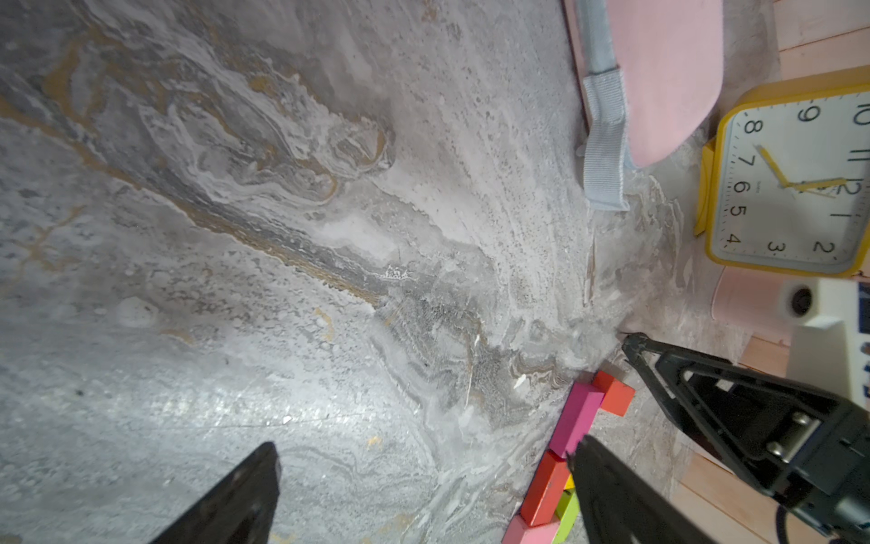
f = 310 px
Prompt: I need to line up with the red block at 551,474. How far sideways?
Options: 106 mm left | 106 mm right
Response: 106 mm right

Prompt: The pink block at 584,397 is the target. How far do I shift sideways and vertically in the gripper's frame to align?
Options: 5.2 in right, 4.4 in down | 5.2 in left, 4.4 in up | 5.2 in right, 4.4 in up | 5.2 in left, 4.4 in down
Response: 5.2 in right, 4.4 in down

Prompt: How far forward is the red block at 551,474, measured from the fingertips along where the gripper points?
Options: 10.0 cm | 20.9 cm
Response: 10.0 cm

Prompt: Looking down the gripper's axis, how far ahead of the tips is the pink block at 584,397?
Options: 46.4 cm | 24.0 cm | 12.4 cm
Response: 12.4 cm

